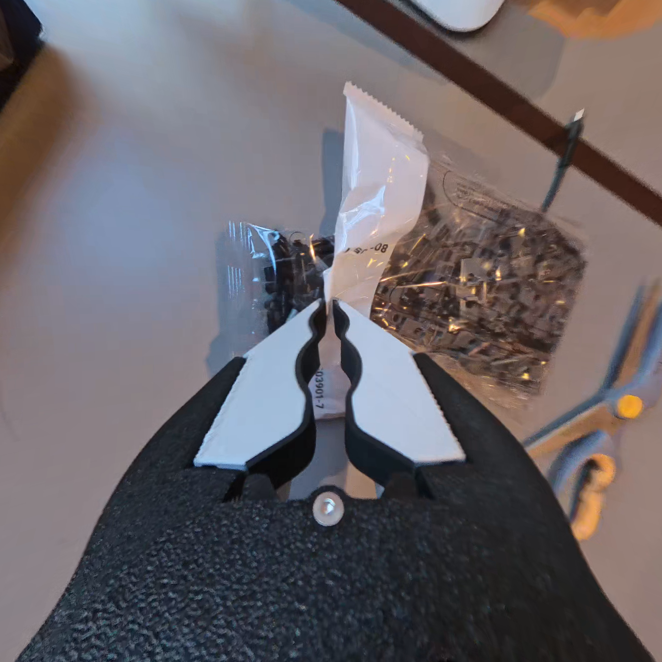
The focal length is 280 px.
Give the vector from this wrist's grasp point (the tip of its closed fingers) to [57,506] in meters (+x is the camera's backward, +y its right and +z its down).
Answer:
(-0.021, -0.171, 0.124)

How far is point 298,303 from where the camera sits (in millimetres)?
176

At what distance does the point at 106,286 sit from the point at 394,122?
190mm

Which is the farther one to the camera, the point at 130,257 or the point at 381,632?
the point at 130,257

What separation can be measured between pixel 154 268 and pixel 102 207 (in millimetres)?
46

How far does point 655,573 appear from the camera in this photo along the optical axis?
229 millimetres

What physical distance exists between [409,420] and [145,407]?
0.176 meters

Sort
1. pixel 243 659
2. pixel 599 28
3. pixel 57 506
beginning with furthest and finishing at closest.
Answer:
1. pixel 57 506
2. pixel 599 28
3. pixel 243 659

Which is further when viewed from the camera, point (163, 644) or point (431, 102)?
point (431, 102)

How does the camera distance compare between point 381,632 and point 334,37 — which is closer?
point 381,632

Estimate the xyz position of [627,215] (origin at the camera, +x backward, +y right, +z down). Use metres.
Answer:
(-0.209, 0.223, -0.087)

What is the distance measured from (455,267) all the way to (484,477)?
15.6 cm

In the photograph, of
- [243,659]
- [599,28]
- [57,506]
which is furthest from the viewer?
[57,506]

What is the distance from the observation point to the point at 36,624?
6.92 inches

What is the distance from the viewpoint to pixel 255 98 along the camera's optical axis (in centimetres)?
17.5

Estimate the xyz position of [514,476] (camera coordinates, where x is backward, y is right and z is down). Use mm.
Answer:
(-61, 40, 32)

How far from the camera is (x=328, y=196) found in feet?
0.603

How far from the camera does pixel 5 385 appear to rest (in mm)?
167

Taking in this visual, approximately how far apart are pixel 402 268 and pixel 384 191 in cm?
5.6

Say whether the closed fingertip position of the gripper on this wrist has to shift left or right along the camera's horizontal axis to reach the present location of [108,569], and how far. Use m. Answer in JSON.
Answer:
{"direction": "left", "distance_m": 0.037}

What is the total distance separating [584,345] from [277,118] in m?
0.273

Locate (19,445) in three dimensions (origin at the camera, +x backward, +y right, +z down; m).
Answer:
(-0.170, -0.190, 0.070)

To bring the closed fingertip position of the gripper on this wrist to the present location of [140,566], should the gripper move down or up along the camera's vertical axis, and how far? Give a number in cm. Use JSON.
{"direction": "down", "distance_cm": 5.2}

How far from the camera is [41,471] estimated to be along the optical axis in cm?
17.2

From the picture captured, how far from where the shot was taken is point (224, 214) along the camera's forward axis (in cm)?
17.7

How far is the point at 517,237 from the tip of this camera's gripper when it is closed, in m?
0.149

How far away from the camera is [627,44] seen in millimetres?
200
